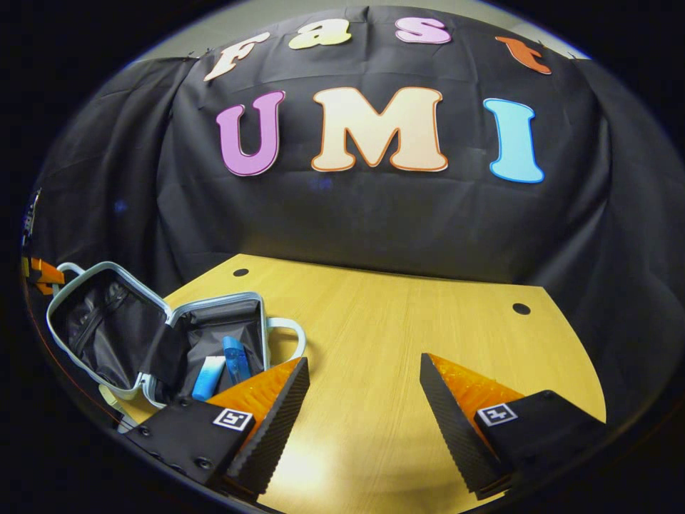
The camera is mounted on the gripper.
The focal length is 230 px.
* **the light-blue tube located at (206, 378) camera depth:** 284 millimeters
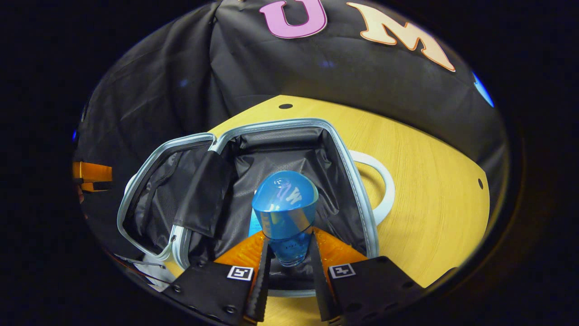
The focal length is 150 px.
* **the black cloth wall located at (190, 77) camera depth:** 468 millimeters
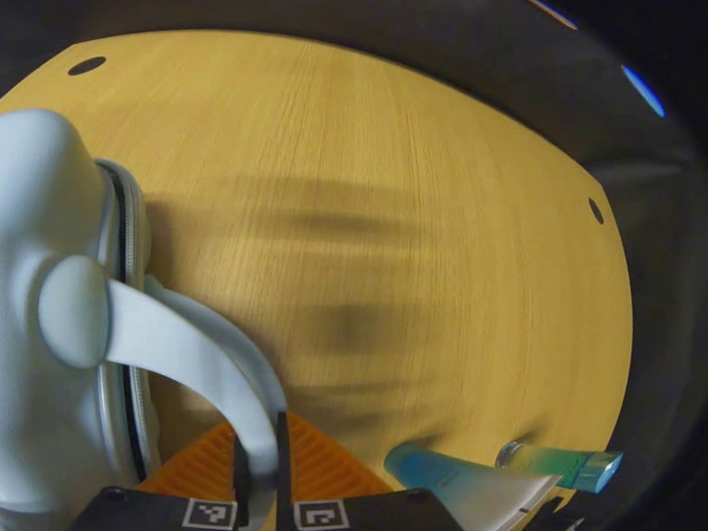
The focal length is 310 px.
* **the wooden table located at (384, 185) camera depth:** 283 millimeters
